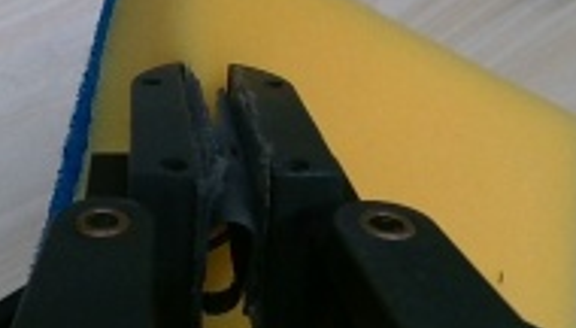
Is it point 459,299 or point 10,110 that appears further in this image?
point 10,110

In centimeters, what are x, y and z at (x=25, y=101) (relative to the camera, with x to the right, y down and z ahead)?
(-9.0, -2.1, 21.6)

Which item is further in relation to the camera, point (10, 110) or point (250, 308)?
point (10, 110)

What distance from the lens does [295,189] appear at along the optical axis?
8.0cm

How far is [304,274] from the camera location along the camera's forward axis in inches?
3.28

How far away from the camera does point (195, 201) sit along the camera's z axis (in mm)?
80

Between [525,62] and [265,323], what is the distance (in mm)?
227

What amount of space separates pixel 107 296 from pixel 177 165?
2.5 cm

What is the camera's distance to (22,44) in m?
0.22

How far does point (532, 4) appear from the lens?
0.955 feet

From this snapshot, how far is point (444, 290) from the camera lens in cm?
6.8

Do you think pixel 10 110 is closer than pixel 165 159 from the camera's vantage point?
No

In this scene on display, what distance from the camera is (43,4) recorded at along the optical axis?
227mm

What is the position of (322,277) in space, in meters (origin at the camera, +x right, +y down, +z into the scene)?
(0.004, 0.013, 0.081)

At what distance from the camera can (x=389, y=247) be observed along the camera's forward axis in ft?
0.24

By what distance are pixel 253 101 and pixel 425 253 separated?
0.116ft

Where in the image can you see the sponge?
(401,113)
